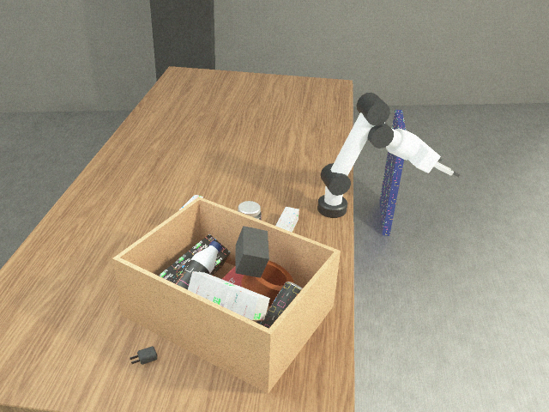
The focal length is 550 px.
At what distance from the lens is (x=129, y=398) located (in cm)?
108.2

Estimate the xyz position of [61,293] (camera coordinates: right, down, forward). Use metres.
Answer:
(-0.516, 0.213, 1.322)

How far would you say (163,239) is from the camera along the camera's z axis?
51.20 inches

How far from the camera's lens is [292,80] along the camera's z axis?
2580mm

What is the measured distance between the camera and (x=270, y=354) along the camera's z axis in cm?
104.4

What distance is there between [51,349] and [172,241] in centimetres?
35.9

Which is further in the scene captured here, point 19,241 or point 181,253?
point 19,241

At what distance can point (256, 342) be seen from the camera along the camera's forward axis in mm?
1045

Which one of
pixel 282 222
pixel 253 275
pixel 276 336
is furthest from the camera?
pixel 282 222

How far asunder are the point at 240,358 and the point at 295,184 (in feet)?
2.61

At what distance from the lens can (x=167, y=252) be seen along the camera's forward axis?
1333 millimetres

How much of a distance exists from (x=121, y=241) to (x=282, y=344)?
0.63 m

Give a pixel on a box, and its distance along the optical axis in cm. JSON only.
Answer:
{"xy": [229, 295], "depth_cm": 112.3}

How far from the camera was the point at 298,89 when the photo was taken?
2484 millimetres

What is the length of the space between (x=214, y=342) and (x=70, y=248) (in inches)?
22.64

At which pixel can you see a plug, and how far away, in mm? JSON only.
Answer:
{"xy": [145, 355], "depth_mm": 1149}

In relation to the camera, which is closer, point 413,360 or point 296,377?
point 296,377

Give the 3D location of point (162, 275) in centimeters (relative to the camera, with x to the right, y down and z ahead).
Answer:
(-25.8, 15.9, 125.8)

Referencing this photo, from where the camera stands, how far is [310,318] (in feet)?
3.90
